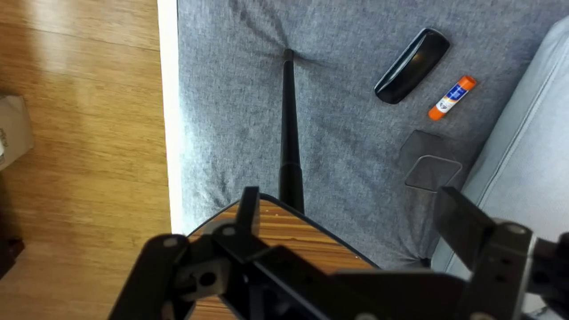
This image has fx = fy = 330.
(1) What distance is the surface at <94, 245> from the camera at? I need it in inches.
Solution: 60.0 inches
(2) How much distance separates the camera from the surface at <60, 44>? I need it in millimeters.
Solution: 1082 millimeters
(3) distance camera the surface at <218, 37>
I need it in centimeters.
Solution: 64.8 centimeters
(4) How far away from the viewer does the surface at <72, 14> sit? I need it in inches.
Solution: 40.9 inches
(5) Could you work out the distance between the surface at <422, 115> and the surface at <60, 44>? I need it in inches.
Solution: 45.1 inches
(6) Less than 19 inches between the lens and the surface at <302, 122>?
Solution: no
